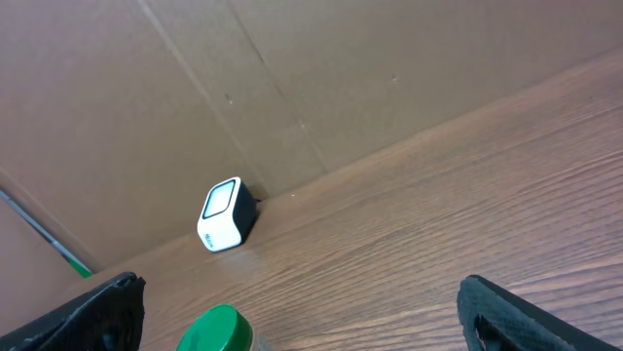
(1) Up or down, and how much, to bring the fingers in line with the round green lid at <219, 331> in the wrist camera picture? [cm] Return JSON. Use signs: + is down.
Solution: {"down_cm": 16.6}
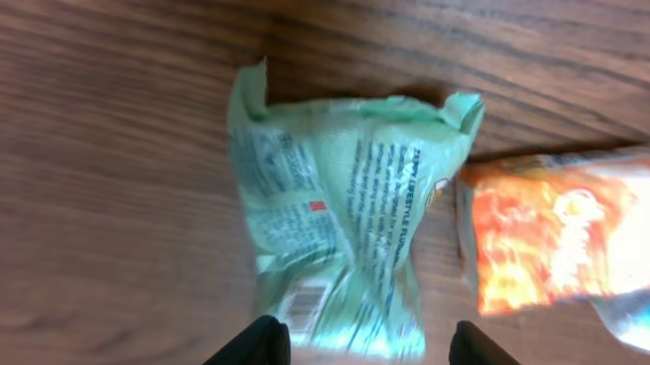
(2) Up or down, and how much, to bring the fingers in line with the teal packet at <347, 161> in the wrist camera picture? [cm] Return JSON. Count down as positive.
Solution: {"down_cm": -3.9}
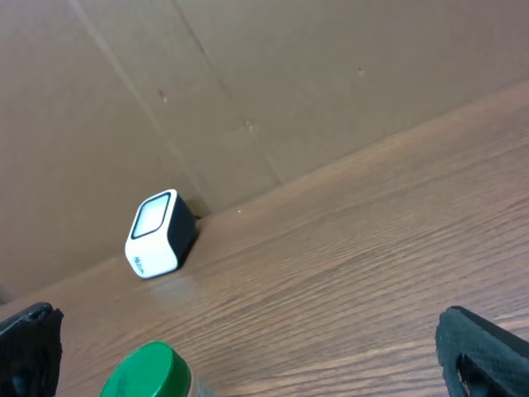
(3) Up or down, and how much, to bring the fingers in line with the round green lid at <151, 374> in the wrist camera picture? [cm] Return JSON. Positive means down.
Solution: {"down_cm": 16.6}
